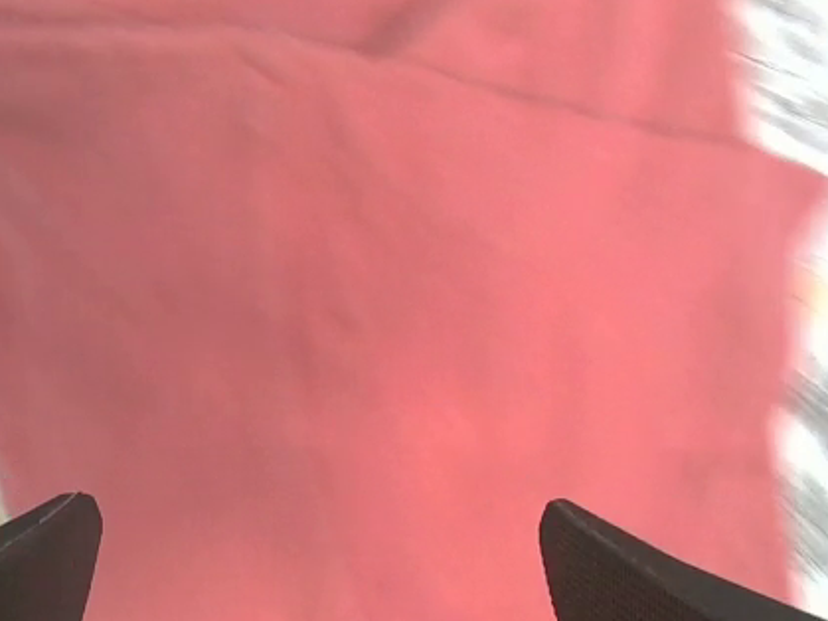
Query: How much does the wrist need to advance for the fingertips to be even with the red cloth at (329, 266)? Spell it out.
Result: Ninety-five millimetres
Query: How far left or right should I steer the arm to line up with the red cloth? Spell it out.
Result: Right three millimetres
